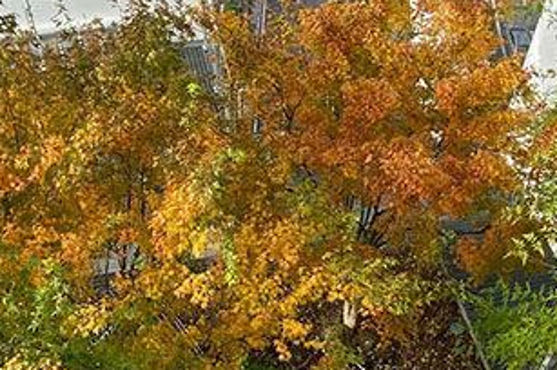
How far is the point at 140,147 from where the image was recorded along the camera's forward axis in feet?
45.9

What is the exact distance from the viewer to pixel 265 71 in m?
15.5

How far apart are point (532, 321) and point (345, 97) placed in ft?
19.6

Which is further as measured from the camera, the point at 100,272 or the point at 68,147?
the point at 100,272

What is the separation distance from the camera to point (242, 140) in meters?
14.6

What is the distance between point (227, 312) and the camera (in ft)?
42.8

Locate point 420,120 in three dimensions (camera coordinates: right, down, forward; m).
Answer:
(2.90, -1.31, 14.96)

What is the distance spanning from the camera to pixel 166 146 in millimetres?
14407

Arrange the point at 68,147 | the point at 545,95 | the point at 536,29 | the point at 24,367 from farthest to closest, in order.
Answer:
the point at 536,29
the point at 545,95
the point at 68,147
the point at 24,367

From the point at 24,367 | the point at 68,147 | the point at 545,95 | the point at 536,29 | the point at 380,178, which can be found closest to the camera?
the point at 24,367

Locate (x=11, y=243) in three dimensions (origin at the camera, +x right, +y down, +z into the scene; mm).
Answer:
(-4196, 937, 11579)

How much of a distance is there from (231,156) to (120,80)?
4180 mm

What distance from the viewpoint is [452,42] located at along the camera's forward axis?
15.2 metres

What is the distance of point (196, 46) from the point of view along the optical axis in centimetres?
2684

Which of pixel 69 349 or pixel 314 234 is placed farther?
pixel 314 234

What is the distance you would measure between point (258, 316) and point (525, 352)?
449 cm

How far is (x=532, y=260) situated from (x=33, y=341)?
34.2 feet

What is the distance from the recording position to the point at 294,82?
1557cm

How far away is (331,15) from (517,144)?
4710mm

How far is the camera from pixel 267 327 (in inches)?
505

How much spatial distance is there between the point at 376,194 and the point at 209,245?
14.4ft

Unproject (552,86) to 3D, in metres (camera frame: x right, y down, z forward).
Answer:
(7.45, -2.68, 19.85)

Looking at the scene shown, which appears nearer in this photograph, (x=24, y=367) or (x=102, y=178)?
(x=24, y=367)
